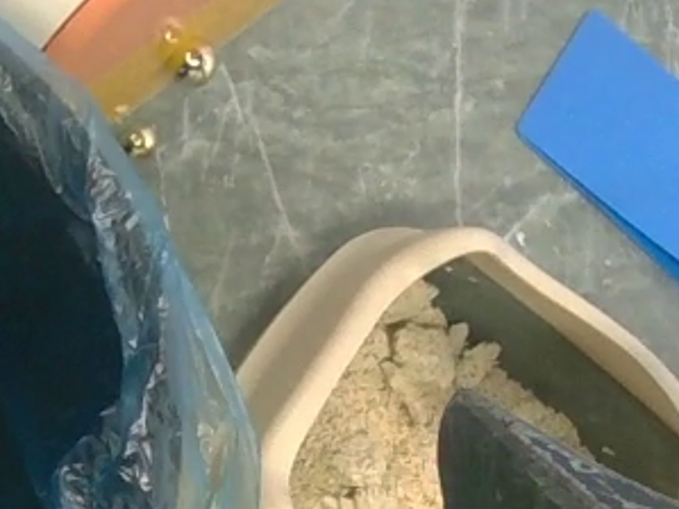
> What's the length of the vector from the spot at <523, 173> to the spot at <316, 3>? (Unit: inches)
Roughly 7.4 inches.
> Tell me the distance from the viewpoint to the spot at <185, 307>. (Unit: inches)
Roughly 9.5 inches.
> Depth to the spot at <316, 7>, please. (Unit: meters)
Roughly 0.677 meters.
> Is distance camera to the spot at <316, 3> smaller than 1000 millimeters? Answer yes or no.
Yes.
